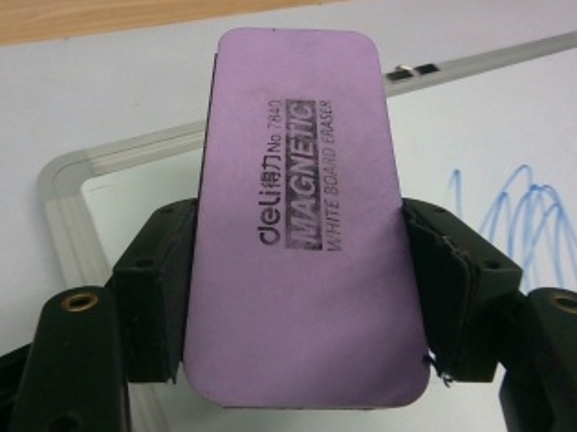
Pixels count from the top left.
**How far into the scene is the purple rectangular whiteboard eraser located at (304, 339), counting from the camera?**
7.9 centimeters.

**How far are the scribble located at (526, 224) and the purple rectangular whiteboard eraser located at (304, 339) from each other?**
19.0 centimeters.

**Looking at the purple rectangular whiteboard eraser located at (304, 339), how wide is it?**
4.4 centimeters.

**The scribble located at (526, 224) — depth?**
21.2 centimeters.

